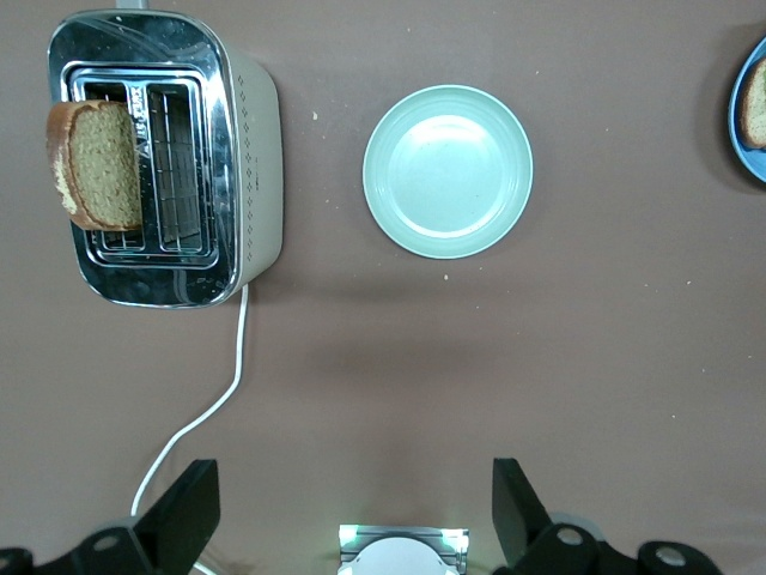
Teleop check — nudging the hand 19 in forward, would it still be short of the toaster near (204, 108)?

no

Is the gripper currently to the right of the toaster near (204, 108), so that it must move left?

yes

